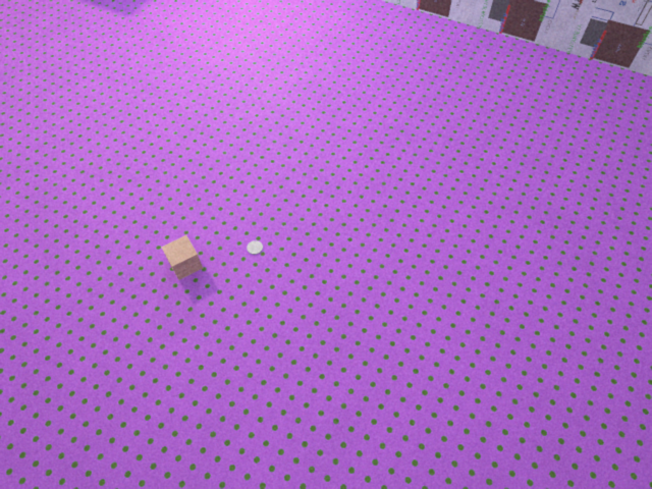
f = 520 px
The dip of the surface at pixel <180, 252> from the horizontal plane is 0°.
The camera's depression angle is 56°.
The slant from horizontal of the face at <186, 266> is 89°.
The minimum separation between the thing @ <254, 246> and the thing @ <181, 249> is 0.072 metres.
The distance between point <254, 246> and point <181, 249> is 0.111 metres.
